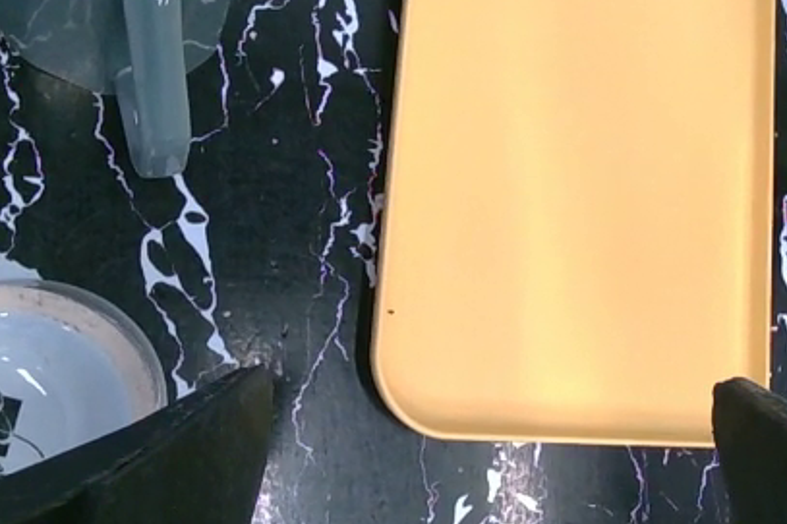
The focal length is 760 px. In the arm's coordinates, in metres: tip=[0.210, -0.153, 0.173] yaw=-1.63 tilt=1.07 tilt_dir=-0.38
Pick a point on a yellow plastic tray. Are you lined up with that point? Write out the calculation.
Yellow plastic tray: at (573, 283)
Where the gripper would land if lowered vertically: (288, 388)
Gap right in the picture ≈ 0.131 m
Gap up in the picture ≈ 0.050 m
Picture right, in the arm's axes = (cos(yaw), sin(yaw)) = (cos(-1.63), sin(-1.63)) = (-0.059, -0.998)
Picture up, in the arm's axes = (-sin(yaw), cos(yaw)) = (0.998, -0.059)
Move = gap right × picture right + gap up × picture up = 0.131 × (-0.059, -0.998) + 0.050 × (0.998, -0.059) = (0.042, -0.134) m
New position = tip + move = (0.210, -0.153) + (0.042, -0.134) = (0.252, -0.287) m
Distance to move = √(0.042² + (-0.134)²) = 0.140 m
Lined up (within 0.02 m)? 0.140 ≥ 0.02, so no
